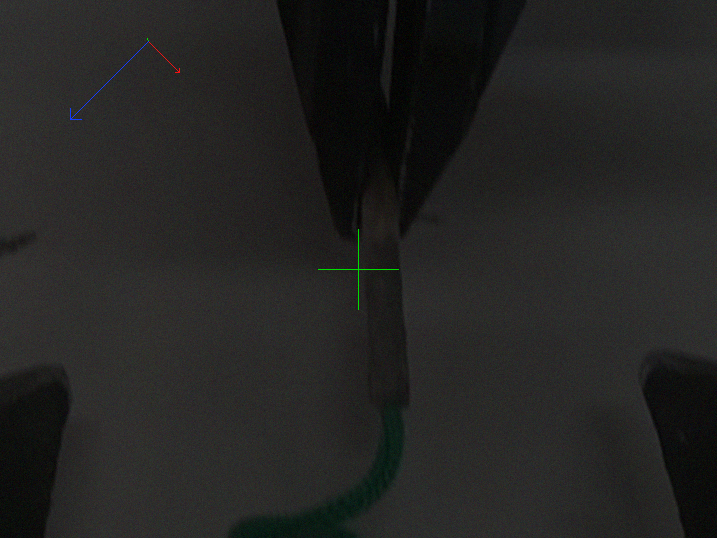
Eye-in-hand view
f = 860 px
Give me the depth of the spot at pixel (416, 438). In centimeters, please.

11.0 cm.

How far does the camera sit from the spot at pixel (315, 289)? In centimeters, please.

11.9 cm.

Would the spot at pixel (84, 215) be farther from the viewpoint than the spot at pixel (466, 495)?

Yes.

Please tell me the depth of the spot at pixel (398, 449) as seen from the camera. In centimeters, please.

10.7 cm.

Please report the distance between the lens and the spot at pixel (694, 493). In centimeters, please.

9.2 cm.

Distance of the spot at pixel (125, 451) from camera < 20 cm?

Yes.

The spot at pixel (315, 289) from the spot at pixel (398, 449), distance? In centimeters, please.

2.5 cm.

